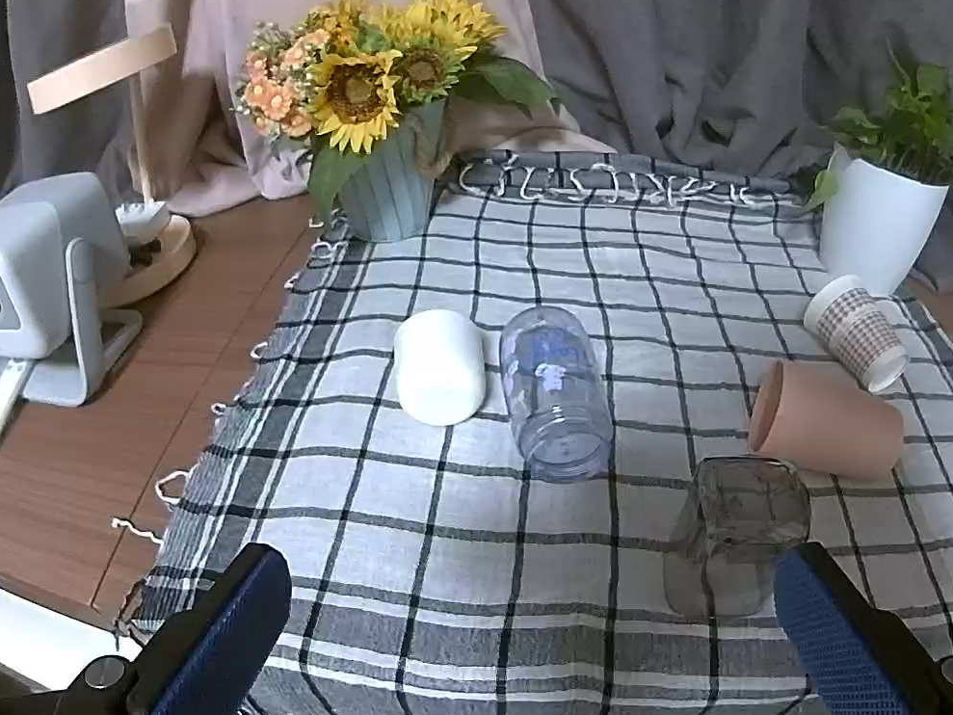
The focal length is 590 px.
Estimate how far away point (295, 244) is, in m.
0.643
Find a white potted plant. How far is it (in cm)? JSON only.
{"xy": [886, 198], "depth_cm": 50.5}
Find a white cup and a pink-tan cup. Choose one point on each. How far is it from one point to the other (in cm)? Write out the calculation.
White cup: pixel (440, 367), depth ≈ 40.3 cm
Pink-tan cup: pixel (824, 422), depth ≈ 36.9 cm
Offset across the image ≈ 26.4 cm
Depth offset = 40.3 − 36.9 = 3.4 cm
Distance = √(offset across the image² + depth offset²) = √(26.4² + 3.4²) = 26.6 cm
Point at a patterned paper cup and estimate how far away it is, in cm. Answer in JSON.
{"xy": [858, 331], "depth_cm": 46.0}
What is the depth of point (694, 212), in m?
0.702
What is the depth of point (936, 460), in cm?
41.2
